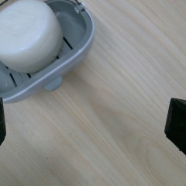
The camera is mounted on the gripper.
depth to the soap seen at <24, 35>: 139 millimeters
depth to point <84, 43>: 158 millimeters
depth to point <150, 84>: 218 millimeters
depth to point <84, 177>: 212 millimeters
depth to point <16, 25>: 140 millimeters
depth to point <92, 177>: 213 millimeters
